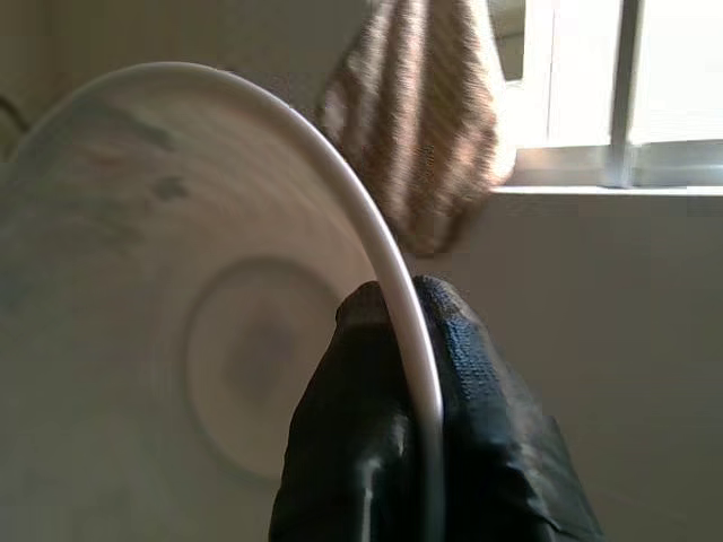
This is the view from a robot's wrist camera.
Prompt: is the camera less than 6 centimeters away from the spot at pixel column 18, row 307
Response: no

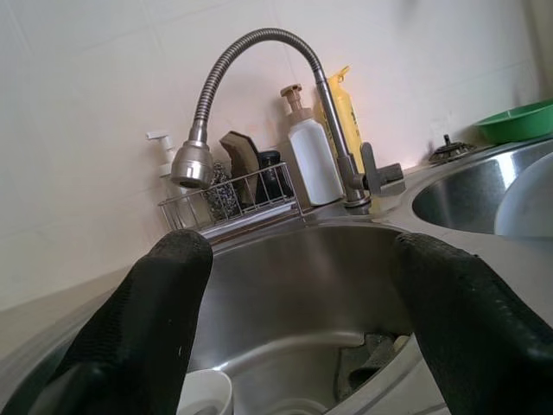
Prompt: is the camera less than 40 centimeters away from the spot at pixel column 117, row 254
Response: no

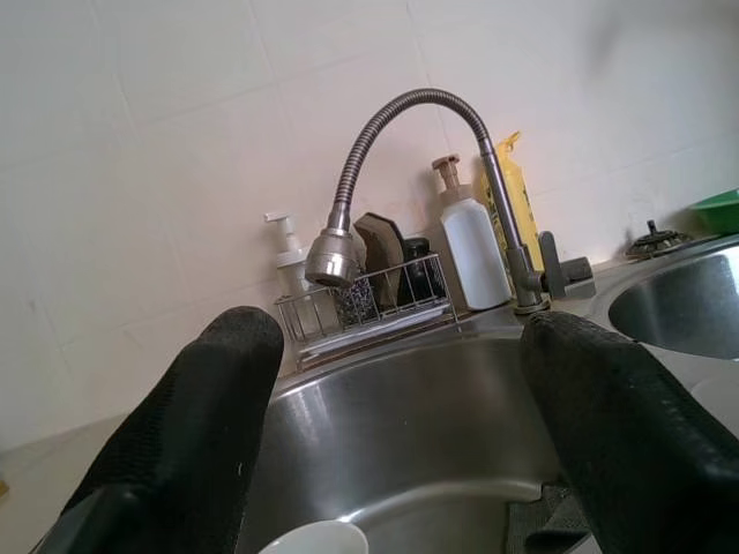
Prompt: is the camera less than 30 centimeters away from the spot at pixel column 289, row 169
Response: no

